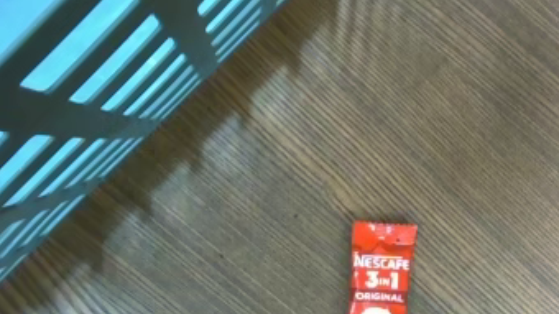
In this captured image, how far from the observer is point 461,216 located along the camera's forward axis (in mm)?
286

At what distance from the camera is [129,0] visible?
0.357ft

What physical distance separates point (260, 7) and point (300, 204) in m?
0.11

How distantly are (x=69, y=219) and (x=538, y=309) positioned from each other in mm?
260

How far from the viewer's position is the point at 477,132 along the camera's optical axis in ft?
0.95

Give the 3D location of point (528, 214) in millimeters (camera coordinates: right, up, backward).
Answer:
(138, -32, -285)

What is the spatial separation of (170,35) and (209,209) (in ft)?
0.51

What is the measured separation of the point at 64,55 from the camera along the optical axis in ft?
0.34

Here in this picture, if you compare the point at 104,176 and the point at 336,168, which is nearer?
the point at 104,176

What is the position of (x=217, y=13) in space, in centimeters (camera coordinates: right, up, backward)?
(-1.9, 4.4, -17.2)

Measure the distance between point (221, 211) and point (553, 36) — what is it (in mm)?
207

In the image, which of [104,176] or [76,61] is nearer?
[76,61]

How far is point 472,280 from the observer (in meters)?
0.28

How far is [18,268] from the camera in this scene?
289 millimetres

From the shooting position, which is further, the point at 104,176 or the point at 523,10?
the point at 523,10

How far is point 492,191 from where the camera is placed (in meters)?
0.29

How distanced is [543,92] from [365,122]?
0.10 meters

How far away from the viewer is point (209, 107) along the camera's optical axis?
0.958 feet

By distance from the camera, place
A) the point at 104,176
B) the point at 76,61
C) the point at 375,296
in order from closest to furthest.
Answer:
the point at 76,61, the point at 104,176, the point at 375,296

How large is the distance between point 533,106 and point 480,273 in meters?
0.10

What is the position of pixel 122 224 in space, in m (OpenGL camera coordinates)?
(-0.083, -0.036, -0.289)

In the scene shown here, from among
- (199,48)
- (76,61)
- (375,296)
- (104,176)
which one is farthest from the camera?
(375,296)

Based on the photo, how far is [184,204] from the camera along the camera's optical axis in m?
0.29
